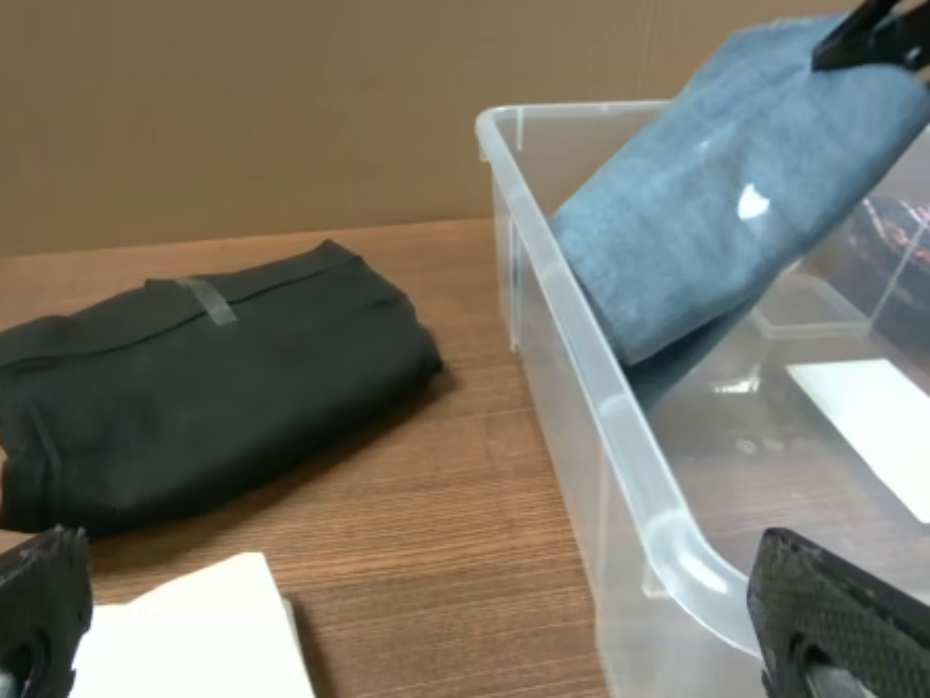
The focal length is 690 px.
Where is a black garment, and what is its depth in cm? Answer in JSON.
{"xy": [155, 403], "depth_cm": 34.3}
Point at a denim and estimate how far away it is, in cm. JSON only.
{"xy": [741, 178], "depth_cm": 29.3}
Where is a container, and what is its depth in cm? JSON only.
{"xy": [749, 456], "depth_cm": 35.1}
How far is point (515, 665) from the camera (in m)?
0.26
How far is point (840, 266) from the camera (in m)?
0.48
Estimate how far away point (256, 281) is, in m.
0.44
